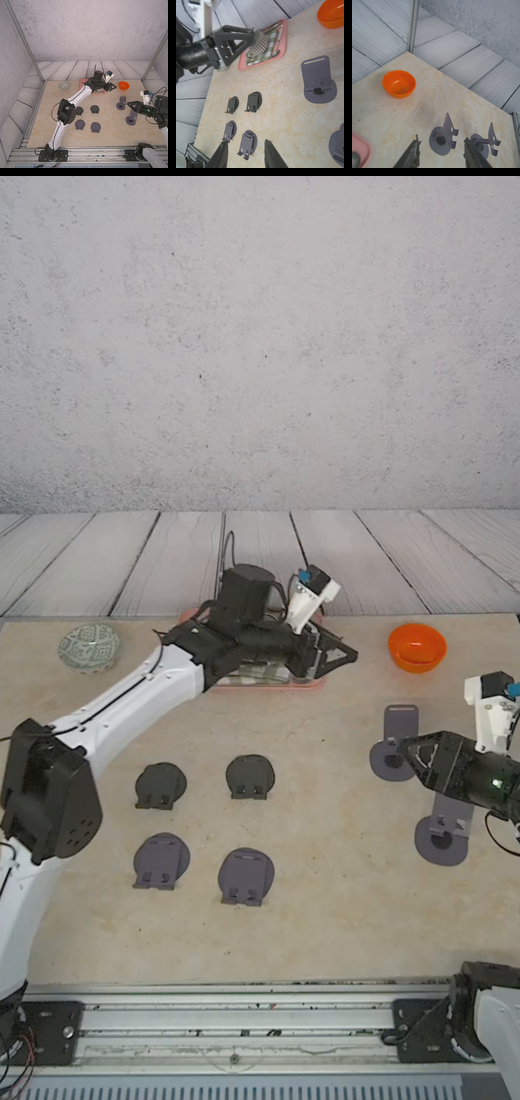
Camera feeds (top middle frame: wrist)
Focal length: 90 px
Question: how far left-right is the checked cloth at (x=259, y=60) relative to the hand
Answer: right 6.4 cm

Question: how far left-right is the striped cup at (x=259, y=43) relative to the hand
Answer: right 5.6 cm

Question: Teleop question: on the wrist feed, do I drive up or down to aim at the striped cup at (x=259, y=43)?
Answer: up

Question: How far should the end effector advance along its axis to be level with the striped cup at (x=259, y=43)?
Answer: ~42.0 cm

